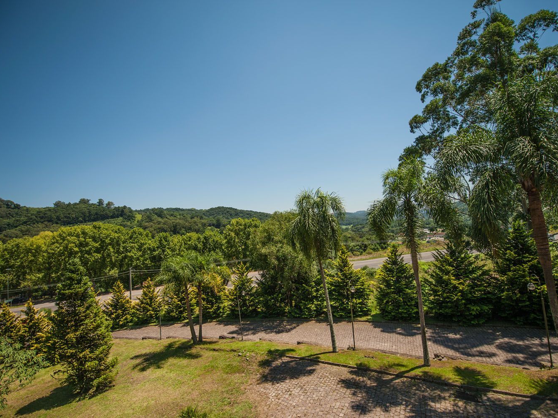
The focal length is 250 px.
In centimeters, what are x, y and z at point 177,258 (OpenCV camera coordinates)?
(-733, 358, 1769)

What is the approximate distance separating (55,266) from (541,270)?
56848mm

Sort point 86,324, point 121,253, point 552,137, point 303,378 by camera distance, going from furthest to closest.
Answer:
1. point 121,253
2. point 86,324
3. point 303,378
4. point 552,137

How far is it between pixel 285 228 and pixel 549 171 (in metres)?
14.9

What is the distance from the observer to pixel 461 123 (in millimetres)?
19371

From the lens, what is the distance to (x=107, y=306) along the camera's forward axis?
25.7 metres

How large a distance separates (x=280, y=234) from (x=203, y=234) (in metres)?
32.8

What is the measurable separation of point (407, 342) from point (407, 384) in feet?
17.7

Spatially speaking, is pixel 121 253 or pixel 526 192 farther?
pixel 121 253

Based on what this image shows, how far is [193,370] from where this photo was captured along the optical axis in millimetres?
13734

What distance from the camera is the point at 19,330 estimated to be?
18977mm

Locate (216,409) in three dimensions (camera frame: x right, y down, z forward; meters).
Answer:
(-2.47, 7.89, 9.63)

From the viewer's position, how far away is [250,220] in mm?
51520

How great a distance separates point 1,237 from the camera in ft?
198

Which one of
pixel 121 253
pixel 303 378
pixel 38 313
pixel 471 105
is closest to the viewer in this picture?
pixel 303 378

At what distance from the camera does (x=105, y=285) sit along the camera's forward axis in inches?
1603

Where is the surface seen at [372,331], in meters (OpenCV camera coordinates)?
(6.25, 8.21, 16.53)

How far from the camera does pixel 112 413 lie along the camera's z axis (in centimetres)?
1073

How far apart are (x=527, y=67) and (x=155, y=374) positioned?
3010 cm

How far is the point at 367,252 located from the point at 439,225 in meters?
46.2

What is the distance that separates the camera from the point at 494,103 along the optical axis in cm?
856

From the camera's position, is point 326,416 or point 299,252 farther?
point 299,252

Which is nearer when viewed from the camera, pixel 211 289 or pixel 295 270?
pixel 295 270
